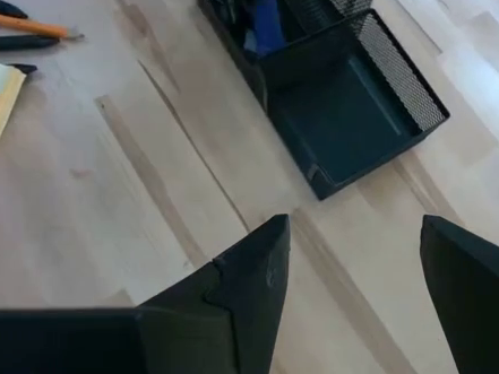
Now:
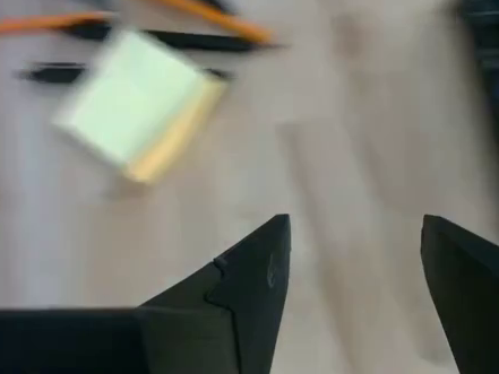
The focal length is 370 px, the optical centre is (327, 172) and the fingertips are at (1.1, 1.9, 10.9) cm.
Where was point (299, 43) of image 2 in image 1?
[88, 33]
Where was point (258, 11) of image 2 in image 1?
[42, 12]
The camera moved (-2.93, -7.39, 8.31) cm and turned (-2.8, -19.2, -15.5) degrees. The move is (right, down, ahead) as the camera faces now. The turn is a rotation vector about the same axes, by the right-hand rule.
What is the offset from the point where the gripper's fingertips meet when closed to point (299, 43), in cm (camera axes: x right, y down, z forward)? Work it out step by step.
Match in image 1: (88, 33)
Lens distortion: small
Corrected for the turn = (88, 33) rotated by (2.8, 19.2, 15.5) degrees = (274, -7)
Parallax in y = -7 − 43 = -50 px
Pixels from centre = -7 − 172 = -179 px
Depth = (focal length × move down − pixels from centre × move ahead) ÷ parallax = (370 × (-7.39) − (-179) × 8.31) ÷ (-50) = (-2734.3 − (-1487.49)) ÷ (-50) = -1246.81 ÷ (-50) = 24.9 cm
Right of the camera = (x − centre x) × depth ÷ focal length = (299 − 327) × 24.9 ÷ 370 = -1.9 cm
Down from the camera = (y − centre y) × depth ÷ focal length = (43 − 172) × 24.9 ÷ 370 = -8.7 cm
From the fingertips = (right, down, depth) − fingertips = (-1.9, -8.7, 24.9) − (1.1, 1.9, 10.9) = (-3.0, -10.6, 14.0) cm
Between the fingers? no
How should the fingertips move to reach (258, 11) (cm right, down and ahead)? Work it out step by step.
Match in image 1: (42, 12)
Lens distortion: small
Corrected for the turn = (42, 12) rotated by (2.8, 19.2, 15.5) degrees = (244, -30)
Parallax in y = -30 − 11 = -41 px
Pixels from centre = -30 − 172 = -202 px
Depth = (focal length × move down − pixels from centre × move ahead) ÷ parallax = (370 × (-7.39) − (-202) × 8.31) ÷ (-41) = (-2734.3 − (-1678.62)) ÷ (-41) = -1055.68 ÷ (-41) = 25.7 cm
Right of the camera = (x − centre x) × depth ÷ focal length = (258 − 327) × 25.7 ÷ 370 = -4.8 cm
Down from the camera = (y − centre y) × depth ÷ focal length = (11 − 172) × 25.7 ÷ 370 = -11.2 cm
From the fingertips = (right, down, depth) − fingertips = (-4.8, -11.2, 25.7) − (1.1, 1.9, 10.9) = (-5.9, -13.1, 14.8) cm
Between the fingers? no
